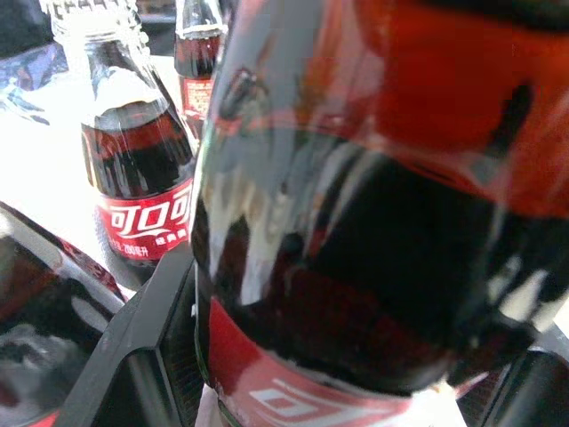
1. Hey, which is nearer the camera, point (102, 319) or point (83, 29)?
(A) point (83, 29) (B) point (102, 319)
(B)
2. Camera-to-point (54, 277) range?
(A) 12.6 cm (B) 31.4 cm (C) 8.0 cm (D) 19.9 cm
(C)
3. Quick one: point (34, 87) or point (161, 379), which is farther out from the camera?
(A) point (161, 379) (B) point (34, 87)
(B)
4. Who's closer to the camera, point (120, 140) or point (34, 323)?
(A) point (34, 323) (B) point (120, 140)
(A)
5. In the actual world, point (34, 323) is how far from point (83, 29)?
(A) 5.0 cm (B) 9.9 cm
(B)
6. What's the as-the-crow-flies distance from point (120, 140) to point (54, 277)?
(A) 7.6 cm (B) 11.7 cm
(A)
